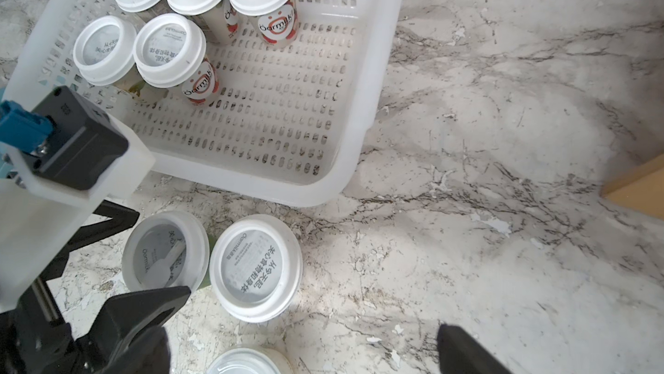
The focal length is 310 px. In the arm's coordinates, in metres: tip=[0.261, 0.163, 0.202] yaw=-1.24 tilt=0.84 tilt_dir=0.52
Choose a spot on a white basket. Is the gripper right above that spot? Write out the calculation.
White basket: pixel (273, 143)
Where the gripper would land: (343, 313)
Offset right in the picture ≈ -0.066 m
Offset up in the picture ≈ 0.158 m
Picture right, in the arm's axes = (cos(yaw), sin(yaw)) = (cos(-1.24), sin(-1.24)) = (0.325, -0.946)
Picture up, in the arm's axes = (-sin(yaw), cos(yaw)) = (0.946, 0.325)
Move = offset right * picture right + offset up * picture up = -0.066 * (0.325, -0.946) + 0.158 * (0.946, 0.325) = (0.128, 0.114) m
Target = tip + move = (0.261, 0.163) + (0.128, 0.114) = (0.389, 0.277) m
Length of the move = sqrt(0.128^2 + 0.114^2) = 0.171 m
Lined up (within 0.02 m)? 0.171 >= 0.02, so no
